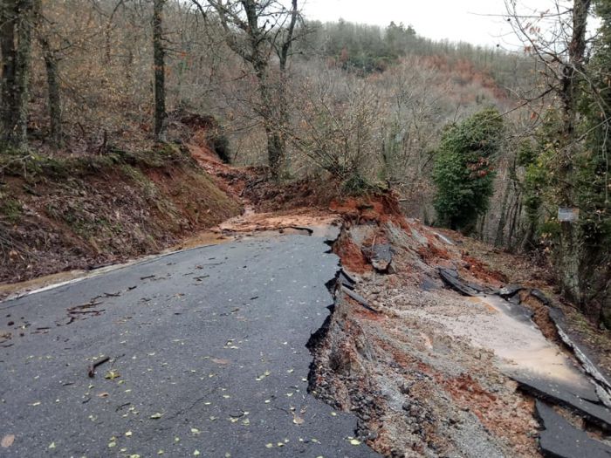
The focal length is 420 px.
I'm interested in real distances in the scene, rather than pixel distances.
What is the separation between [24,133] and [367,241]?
7.43 metres

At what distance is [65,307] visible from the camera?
499 cm

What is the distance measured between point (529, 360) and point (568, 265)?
483 cm

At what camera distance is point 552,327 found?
26.8 feet

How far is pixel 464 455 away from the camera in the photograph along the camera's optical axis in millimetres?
3320

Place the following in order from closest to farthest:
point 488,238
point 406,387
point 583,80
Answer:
point 406,387
point 583,80
point 488,238

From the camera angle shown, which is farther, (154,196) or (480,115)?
(480,115)

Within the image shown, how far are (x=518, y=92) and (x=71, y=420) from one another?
10226 mm

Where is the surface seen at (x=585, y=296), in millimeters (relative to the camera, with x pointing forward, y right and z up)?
(10008, 6650, -1598)

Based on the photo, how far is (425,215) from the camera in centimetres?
2966

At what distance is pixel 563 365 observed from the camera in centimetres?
652

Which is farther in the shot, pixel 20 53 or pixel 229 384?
pixel 20 53

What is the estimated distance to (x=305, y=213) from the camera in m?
11.3

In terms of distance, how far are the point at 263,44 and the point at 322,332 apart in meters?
13.6

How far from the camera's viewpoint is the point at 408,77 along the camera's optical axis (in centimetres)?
3359

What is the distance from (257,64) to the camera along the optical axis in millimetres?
14602

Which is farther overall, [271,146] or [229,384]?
[271,146]

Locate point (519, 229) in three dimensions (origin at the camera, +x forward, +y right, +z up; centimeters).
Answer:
(2492, 1269, 0)

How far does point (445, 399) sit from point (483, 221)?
25308mm

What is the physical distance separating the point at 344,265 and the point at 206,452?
21.0 feet

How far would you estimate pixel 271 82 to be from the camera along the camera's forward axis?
45.5 ft

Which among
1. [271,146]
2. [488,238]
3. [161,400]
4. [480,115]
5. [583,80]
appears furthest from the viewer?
[488,238]

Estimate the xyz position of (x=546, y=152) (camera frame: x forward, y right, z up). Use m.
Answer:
(10.62, 6.09, 1.94)
